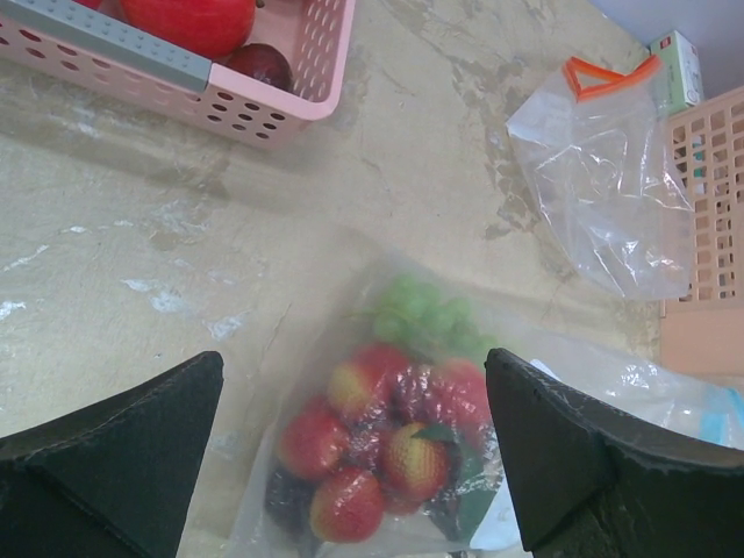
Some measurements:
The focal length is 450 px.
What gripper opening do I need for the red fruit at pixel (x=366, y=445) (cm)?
1.6
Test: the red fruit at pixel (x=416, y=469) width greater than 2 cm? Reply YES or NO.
YES.
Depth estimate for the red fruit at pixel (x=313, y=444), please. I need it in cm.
22.4
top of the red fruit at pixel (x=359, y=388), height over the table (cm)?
7.9
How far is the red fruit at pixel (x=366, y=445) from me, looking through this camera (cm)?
22.7
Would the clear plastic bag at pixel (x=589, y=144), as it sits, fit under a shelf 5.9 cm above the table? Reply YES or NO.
NO.
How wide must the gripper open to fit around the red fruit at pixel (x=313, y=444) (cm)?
3.4
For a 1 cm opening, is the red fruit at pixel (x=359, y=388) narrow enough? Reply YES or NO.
NO.
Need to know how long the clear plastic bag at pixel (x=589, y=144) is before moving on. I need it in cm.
21.5
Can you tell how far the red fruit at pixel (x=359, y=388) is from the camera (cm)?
23.8
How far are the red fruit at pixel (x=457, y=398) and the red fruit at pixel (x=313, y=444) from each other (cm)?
8.0
